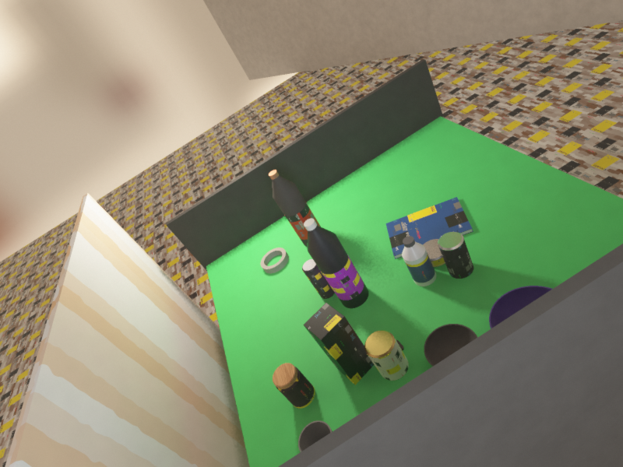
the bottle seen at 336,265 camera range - 45.7 inches
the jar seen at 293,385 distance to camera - 41.2 inches
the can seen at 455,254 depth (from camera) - 43.6 inches
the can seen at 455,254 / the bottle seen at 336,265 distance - 12.1 inches
